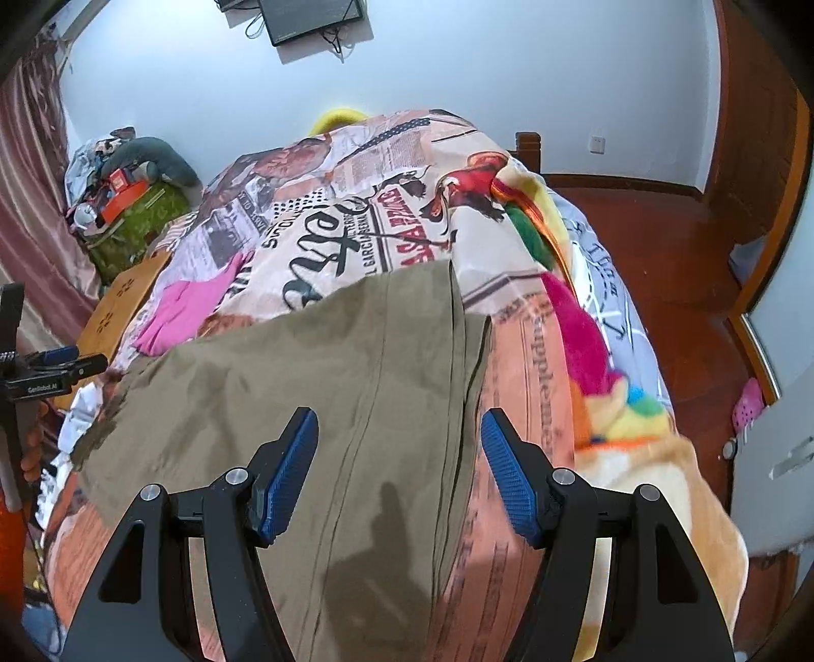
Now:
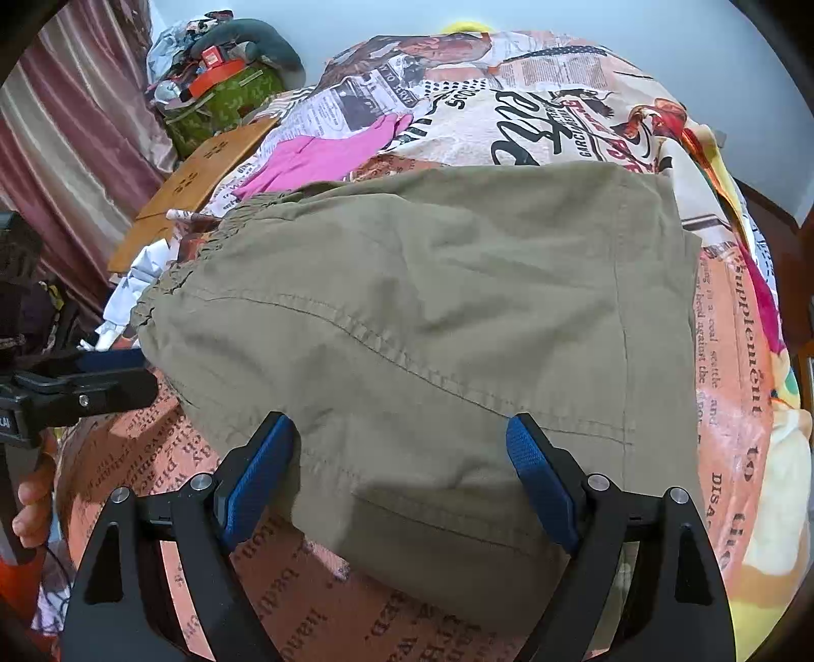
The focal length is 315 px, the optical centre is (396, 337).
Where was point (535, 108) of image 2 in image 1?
[334, 226]
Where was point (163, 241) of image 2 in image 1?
[92, 384]
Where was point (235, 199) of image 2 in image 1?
[135, 350]
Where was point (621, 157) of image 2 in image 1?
[411, 249]
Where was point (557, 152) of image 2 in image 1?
[340, 272]
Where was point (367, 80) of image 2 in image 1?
[229, 211]
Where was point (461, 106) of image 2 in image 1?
[274, 244]
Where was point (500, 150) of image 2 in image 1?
[289, 291]
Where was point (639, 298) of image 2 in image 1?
[386, 405]
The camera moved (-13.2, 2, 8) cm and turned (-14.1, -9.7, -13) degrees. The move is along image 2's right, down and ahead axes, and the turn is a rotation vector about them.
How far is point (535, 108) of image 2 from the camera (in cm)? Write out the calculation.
In image 1: (334, 226)
Lens distortion: too large to triangulate
Estimated depth ≈ 25.9 cm
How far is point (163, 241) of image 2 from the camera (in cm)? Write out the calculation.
In image 1: (92, 384)
Lens distortion: too large to triangulate
Estimated depth ≈ 44.3 cm
